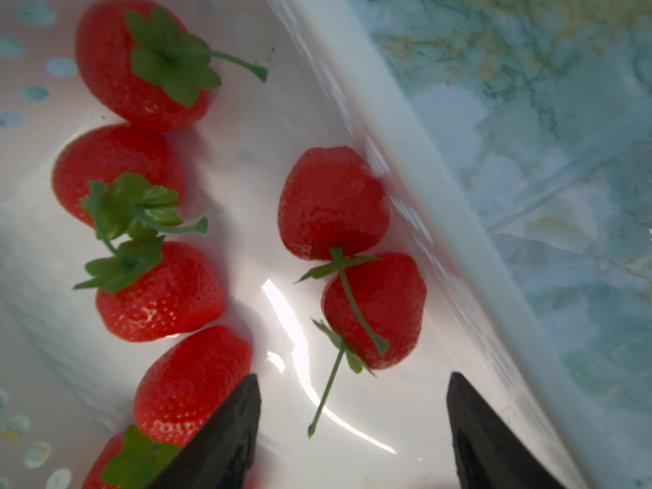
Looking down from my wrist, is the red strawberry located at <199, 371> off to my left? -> Yes
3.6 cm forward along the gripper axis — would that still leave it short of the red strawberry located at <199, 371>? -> No
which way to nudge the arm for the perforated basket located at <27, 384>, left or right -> Left
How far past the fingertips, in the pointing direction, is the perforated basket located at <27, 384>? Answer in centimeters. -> 3.3 cm
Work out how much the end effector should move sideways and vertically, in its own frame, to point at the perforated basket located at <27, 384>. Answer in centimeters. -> Left: 16.1 cm; down: 4.4 cm
